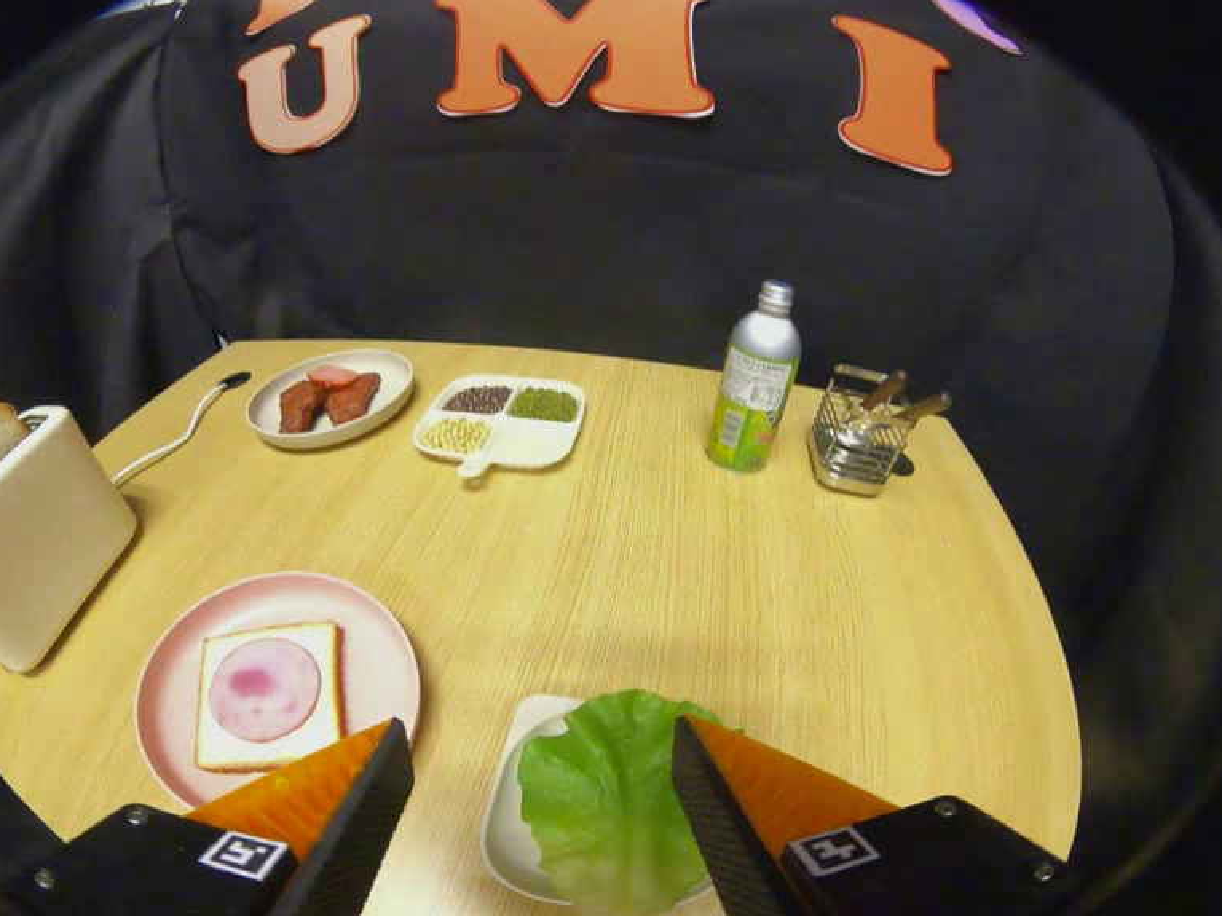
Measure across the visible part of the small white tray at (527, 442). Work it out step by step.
Actual size: about 16.7 cm
Edge pixels: (415, 427), (579, 427)
Apparent size = 579 - 415 = 164 px
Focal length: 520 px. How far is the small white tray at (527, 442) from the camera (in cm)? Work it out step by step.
Depth = focal length * actual size / apparent size = 520 * 16.7 / 164 = 53.0 cm
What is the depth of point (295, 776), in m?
0.102
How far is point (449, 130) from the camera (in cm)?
51.8
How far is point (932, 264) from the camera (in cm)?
45.0
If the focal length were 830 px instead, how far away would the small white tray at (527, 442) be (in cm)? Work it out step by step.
Depth = focal length * actual size / apparent size = 830 * 16.7 / 164 = 84.5 cm
